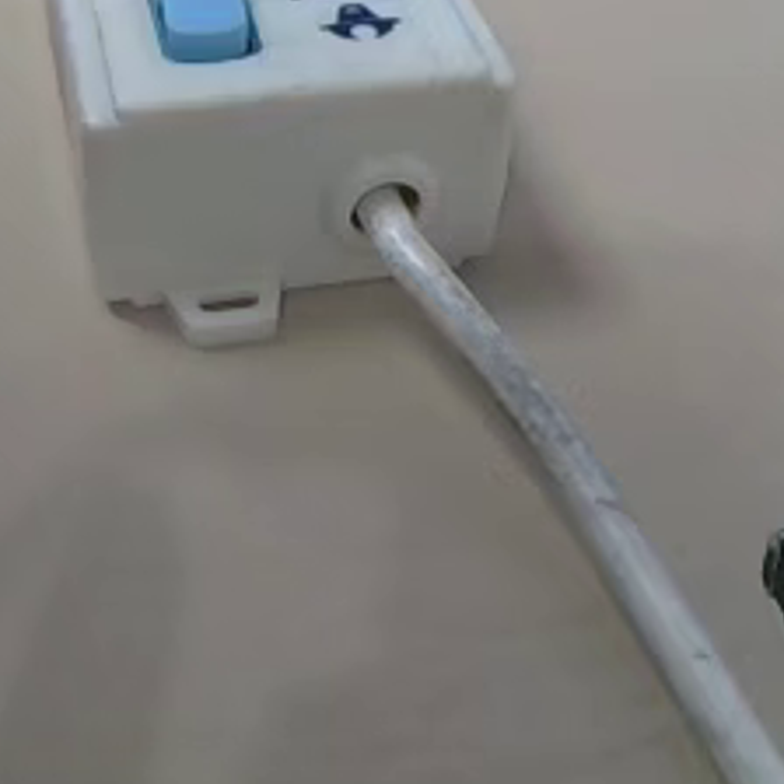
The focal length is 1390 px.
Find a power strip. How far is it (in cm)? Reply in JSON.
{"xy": [264, 71], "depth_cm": 18.2}
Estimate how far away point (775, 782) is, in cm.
14.9
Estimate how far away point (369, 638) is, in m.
0.17
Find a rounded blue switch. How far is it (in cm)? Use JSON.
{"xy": [201, 8], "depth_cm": 18.4}
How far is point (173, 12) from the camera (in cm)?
18.4
